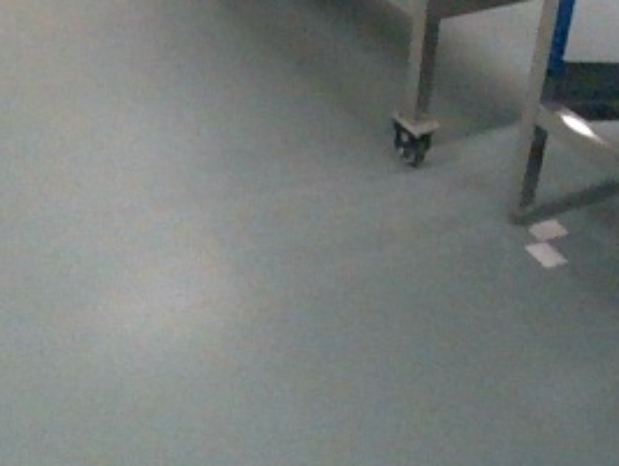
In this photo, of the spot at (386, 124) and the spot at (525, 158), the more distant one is the spot at (386, 124).
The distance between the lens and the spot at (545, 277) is 1.72 meters.
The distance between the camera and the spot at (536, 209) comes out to 1.89 meters.
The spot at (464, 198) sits 1.92 meters from the camera.
